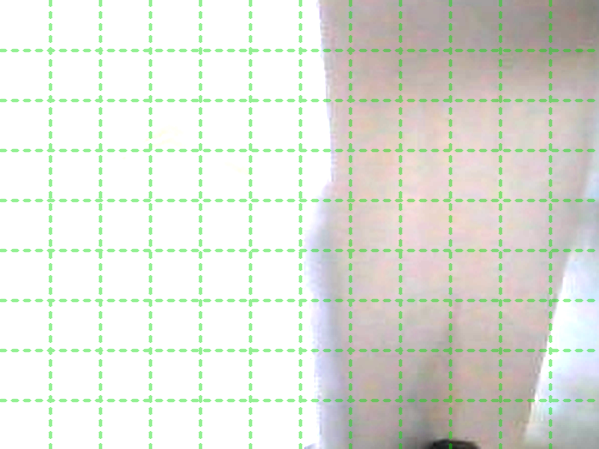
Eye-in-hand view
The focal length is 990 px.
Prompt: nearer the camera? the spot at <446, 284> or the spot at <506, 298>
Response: The spot at <446, 284>.

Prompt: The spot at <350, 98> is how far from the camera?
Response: Approximately 95 millimetres.

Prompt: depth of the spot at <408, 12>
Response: Approximately 114 millimetres.

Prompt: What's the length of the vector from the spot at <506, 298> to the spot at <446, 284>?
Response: Approximately 69 millimetres.

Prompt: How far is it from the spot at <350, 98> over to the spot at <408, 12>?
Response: Approximately 24 millimetres.

